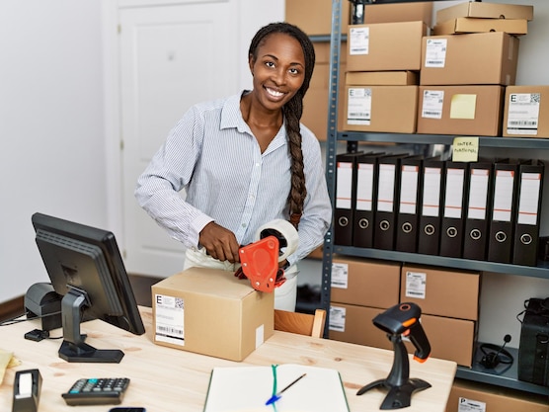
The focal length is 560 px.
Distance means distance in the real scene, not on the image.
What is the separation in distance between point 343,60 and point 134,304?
192 cm

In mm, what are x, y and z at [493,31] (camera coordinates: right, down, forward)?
(804, -643, 2078)

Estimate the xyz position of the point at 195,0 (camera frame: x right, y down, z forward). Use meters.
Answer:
(-0.54, -1.39, 3.79)

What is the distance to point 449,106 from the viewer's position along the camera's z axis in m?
2.14

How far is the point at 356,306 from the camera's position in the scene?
2.36 meters

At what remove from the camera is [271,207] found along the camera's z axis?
5.59 feet

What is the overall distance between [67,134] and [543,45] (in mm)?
2920

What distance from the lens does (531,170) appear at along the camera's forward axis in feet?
6.76

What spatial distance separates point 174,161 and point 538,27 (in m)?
1.69

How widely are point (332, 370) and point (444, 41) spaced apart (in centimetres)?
139

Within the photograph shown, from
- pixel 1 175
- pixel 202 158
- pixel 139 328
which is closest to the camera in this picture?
pixel 139 328

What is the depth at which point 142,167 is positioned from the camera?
416 centimetres

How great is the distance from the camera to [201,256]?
1727mm

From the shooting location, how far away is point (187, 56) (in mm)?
3880

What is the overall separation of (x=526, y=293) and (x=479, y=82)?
1.01 m

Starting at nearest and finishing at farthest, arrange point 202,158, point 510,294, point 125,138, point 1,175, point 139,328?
point 139,328, point 202,158, point 510,294, point 1,175, point 125,138

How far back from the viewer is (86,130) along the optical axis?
399 centimetres

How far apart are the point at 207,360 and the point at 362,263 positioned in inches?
45.4

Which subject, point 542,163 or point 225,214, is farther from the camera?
point 542,163

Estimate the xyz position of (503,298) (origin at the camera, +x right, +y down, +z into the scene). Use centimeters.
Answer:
(103, 42, 254)

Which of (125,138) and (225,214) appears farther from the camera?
(125,138)

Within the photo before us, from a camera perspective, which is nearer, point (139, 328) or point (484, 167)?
point (139, 328)

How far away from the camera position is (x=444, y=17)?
86.8 inches
